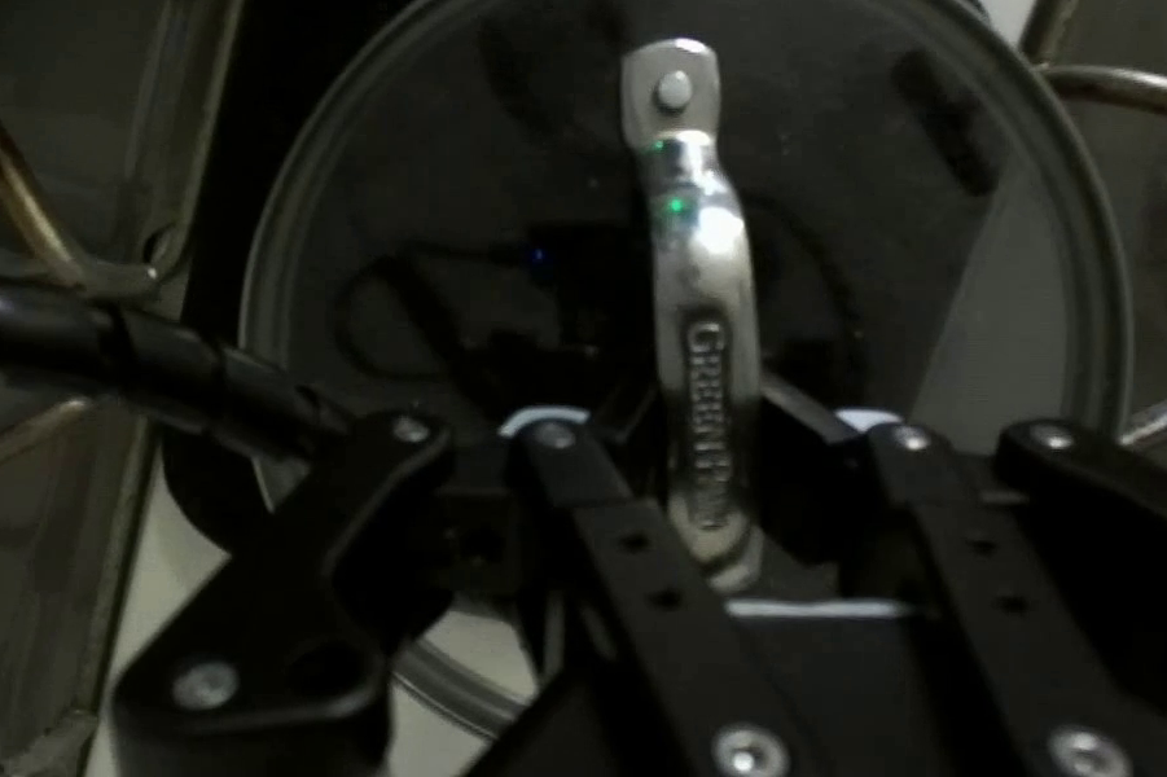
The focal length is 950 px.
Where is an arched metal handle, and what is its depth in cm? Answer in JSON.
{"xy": [700, 258], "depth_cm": 14.1}
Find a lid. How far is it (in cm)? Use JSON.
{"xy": [487, 144], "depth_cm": 18.8}
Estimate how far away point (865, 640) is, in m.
0.092
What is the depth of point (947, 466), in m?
0.116
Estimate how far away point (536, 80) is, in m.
0.186
